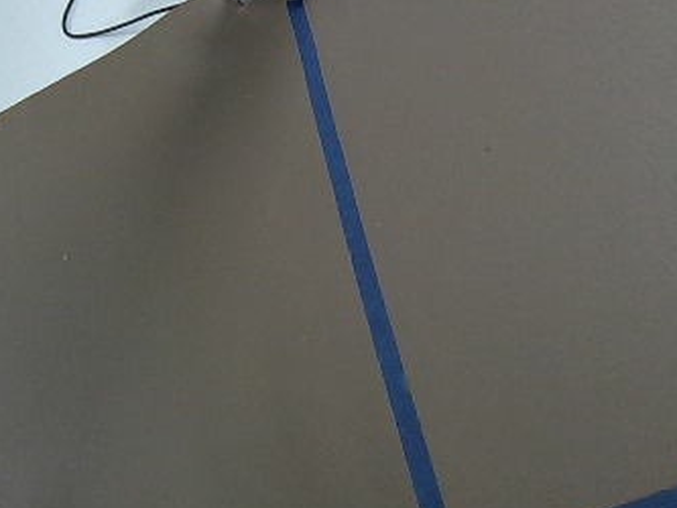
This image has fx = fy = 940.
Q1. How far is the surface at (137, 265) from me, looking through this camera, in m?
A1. That's 0.516 meters.

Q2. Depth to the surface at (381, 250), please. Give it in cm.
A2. Depth: 45.0 centimeters.

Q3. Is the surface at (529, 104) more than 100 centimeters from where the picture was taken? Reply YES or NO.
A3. NO

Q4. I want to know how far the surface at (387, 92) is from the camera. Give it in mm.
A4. The camera is 501 millimeters from the surface at (387, 92).

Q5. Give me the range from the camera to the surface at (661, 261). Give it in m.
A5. Roughly 0.386 meters from the viewpoint.

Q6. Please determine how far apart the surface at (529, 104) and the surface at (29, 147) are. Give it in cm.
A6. I'd say 33.3 centimeters.

